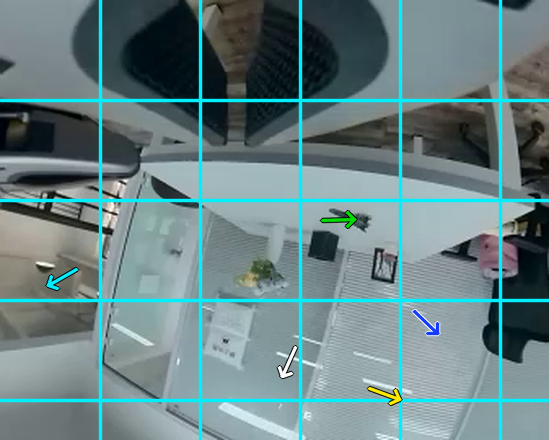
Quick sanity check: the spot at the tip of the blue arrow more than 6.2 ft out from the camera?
no

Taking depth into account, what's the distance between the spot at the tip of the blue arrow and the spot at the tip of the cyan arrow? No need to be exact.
approx. 16 ft

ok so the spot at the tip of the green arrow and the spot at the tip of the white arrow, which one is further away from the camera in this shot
the spot at the tip of the white arrow

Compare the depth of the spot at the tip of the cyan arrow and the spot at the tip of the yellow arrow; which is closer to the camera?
the spot at the tip of the yellow arrow

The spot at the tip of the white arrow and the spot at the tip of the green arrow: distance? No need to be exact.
approx. 4 ft

